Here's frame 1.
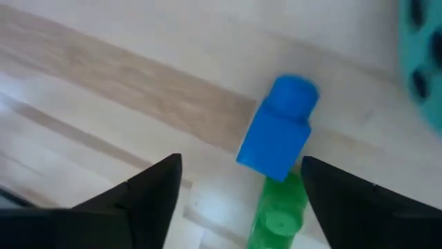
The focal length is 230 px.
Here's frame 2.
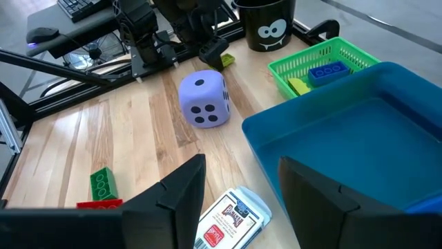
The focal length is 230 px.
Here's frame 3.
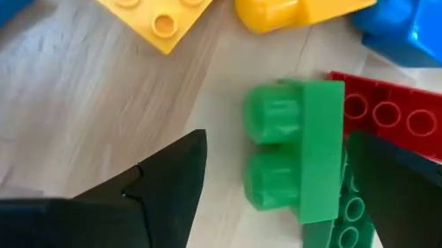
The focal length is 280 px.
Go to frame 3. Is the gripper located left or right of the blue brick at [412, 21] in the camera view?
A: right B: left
B
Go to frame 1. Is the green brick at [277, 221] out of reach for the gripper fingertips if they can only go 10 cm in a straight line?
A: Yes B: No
B
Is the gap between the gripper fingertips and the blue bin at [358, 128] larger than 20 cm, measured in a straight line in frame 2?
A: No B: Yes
B
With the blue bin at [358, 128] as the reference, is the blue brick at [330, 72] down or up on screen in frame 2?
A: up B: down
A
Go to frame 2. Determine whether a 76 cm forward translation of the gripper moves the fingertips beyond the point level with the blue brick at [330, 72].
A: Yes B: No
A
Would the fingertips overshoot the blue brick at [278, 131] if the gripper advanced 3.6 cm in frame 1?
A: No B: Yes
B
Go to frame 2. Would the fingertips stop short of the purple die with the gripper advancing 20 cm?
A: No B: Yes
B
